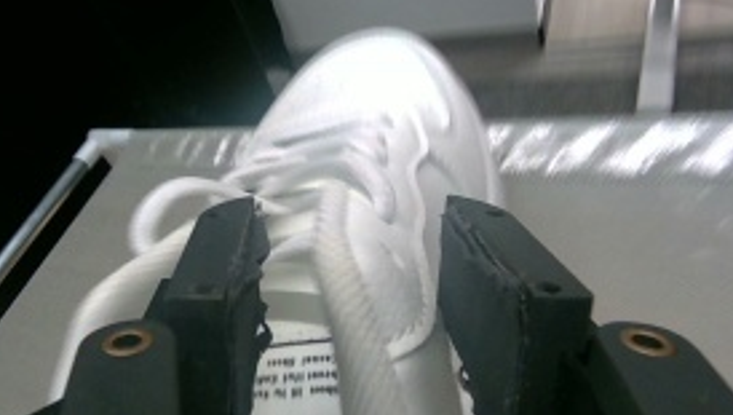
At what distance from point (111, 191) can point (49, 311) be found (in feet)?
0.556

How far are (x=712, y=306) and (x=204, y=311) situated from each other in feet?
1.342

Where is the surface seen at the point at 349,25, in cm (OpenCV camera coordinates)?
(-5.6, -54.9, 176.3)

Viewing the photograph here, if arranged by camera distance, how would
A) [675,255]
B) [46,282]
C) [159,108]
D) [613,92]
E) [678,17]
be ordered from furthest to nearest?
[678,17], [613,92], [159,108], [46,282], [675,255]

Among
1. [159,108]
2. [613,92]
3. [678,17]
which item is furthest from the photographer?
[678,17]

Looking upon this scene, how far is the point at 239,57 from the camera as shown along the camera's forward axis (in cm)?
123.9

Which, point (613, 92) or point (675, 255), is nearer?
point (675, 255)

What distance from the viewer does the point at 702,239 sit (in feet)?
1.425

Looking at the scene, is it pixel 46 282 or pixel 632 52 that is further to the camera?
pixel 632 52

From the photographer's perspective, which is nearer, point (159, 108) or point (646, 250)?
point (646, 250)

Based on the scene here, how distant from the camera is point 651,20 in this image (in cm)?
156.3

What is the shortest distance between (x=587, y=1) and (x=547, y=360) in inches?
73.77

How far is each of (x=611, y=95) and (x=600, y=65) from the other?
12.1cm

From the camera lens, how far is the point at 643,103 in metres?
1.399

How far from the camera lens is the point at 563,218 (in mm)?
480

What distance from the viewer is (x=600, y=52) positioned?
5.203ft

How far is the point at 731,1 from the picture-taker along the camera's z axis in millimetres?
1592

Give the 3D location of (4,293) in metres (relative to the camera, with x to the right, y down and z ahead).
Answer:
(-0.408, 0.097, 0.612)

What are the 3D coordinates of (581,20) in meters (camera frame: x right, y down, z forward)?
(0.594, -0.522, 1.696)

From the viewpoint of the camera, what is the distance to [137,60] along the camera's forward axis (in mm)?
1212

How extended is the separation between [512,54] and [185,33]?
919mm

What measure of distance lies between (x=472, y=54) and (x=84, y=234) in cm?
132.9

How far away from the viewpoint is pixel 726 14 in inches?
61.72
